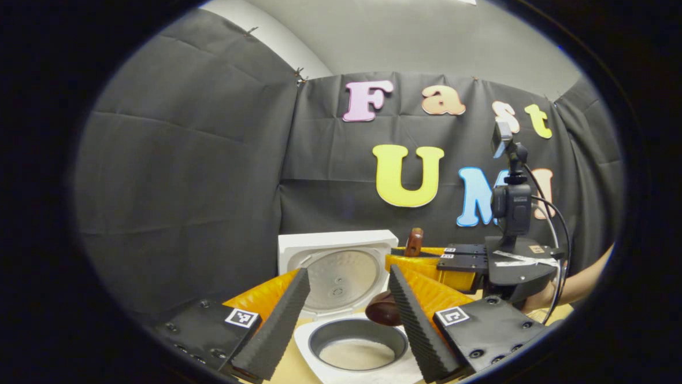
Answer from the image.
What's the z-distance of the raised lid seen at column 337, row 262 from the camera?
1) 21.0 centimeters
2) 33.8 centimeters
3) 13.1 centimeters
2) 33.8 centimeters

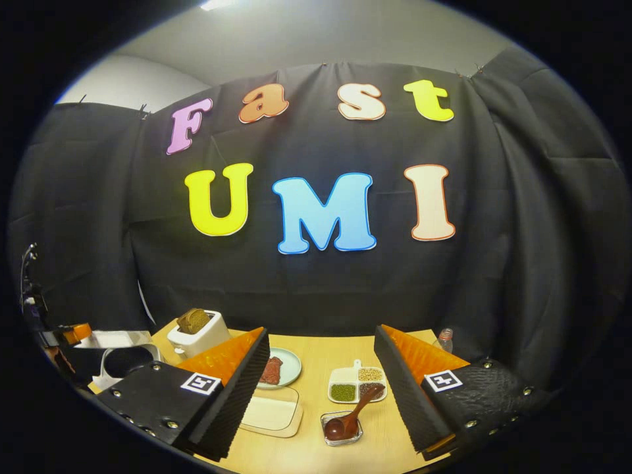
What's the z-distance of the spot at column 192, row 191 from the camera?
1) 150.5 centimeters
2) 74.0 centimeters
2) 74.0 centimeters

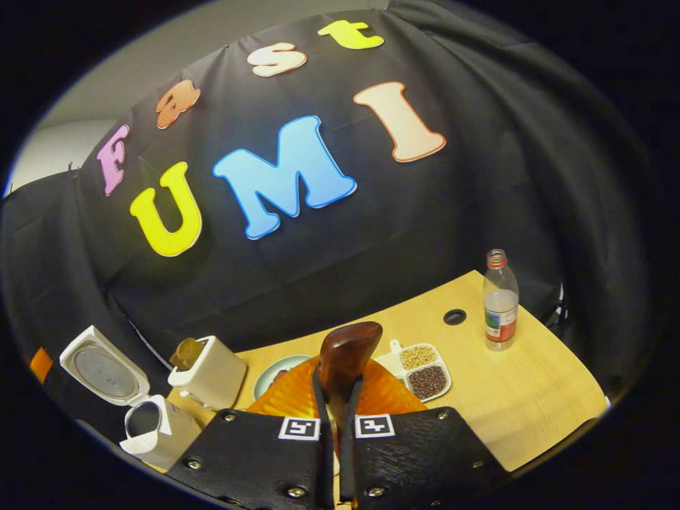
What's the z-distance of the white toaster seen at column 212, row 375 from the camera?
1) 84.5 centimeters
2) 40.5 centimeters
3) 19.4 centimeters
2) 40.5 centimeters

